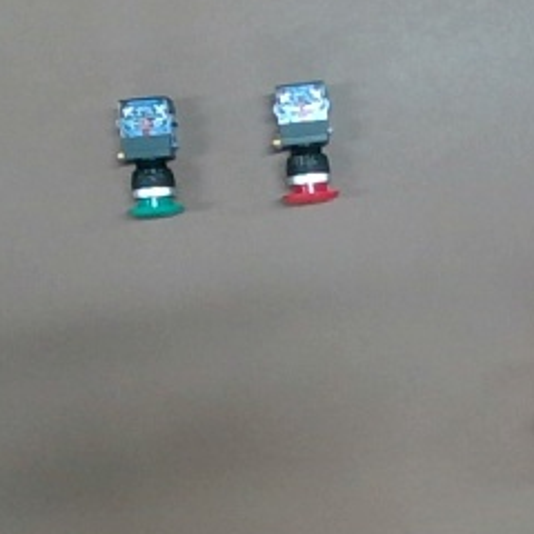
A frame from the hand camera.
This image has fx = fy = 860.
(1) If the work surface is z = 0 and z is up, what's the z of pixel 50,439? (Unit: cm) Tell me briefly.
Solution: It's 0.0 centimetres up.
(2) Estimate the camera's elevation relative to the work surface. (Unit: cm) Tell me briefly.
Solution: It's 60.5 centimetres up.
